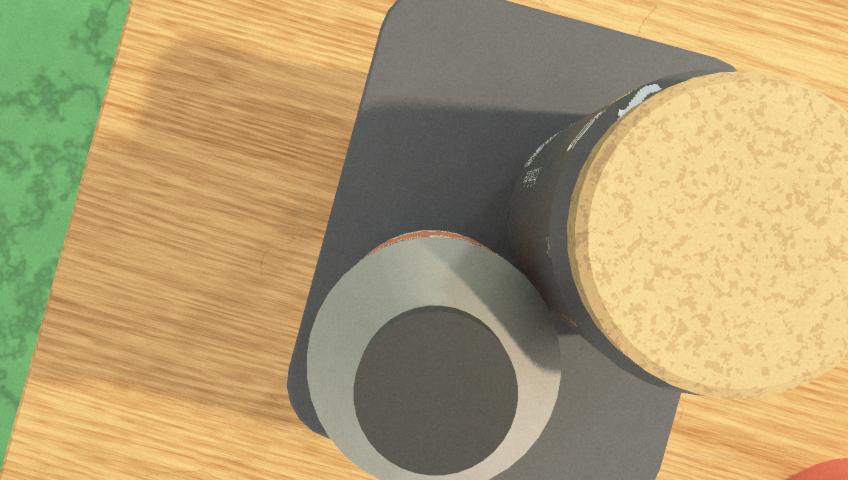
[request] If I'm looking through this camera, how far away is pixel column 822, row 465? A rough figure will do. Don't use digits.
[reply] Five hundred forty-nine millimetres.
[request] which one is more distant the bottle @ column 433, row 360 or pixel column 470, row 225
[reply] Pixel column 470, row 225.
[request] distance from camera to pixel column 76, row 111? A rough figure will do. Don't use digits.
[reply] One thousand three hundred thirteen millimetres.
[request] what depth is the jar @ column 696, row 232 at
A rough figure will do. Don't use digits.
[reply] One hundred ninety-seven millimetres.
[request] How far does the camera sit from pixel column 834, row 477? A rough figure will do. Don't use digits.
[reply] Five hundred twenty-eight millimetres.
